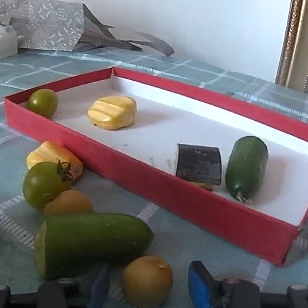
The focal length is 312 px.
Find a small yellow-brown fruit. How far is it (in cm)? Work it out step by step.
Pixel: (146, 280)
Opposite edges: (121, 277), (172, 285)
Size in pixels = √((172 - 121)² + (285 - 277)²) = 52 px
Actual size ≈ 2.7 cm
Depth = focal length · actual size / size in pixels = 312 · 2.7 / 52 = 16.2 cm
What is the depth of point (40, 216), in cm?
21.1
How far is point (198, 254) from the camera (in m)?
0.195
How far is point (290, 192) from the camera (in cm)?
25.5
